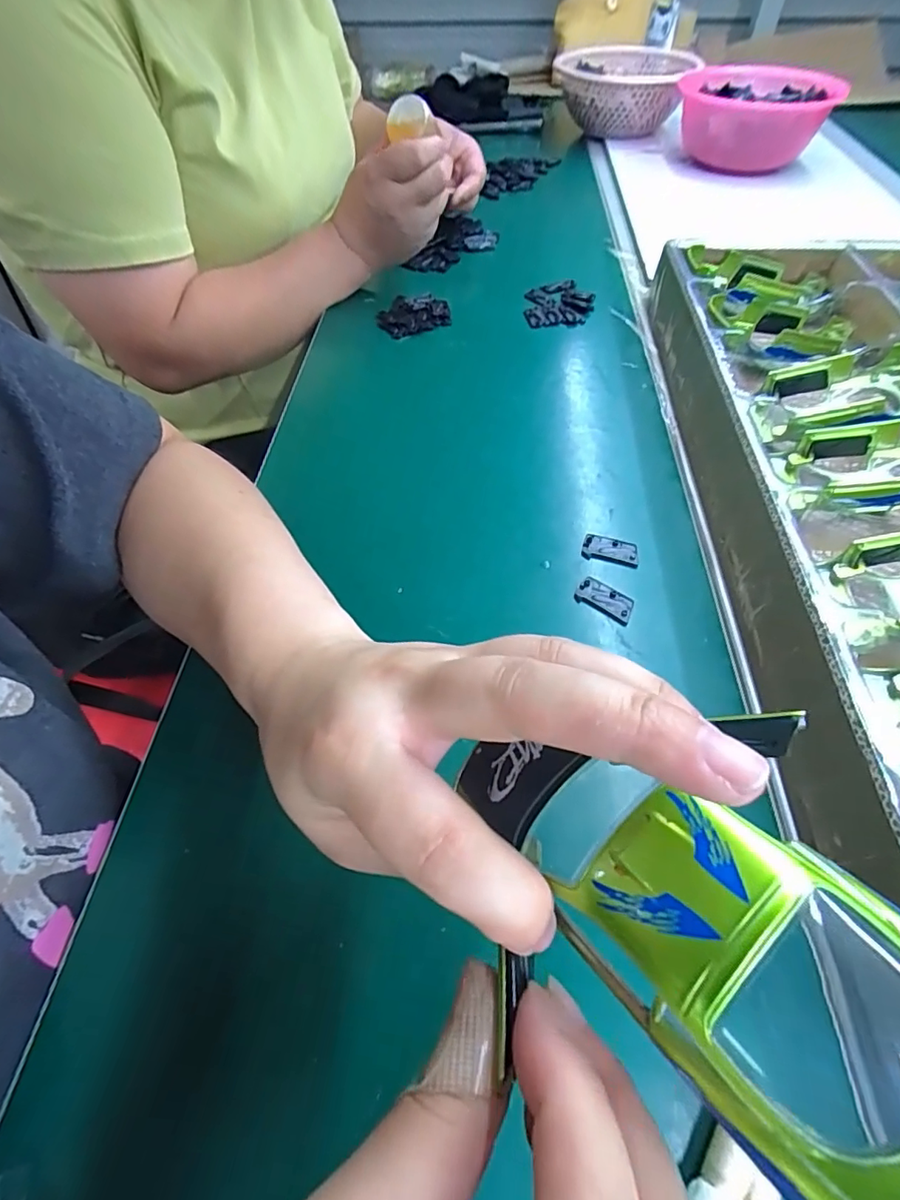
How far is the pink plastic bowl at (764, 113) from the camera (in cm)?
65.8
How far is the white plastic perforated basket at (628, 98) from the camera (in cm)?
78.1
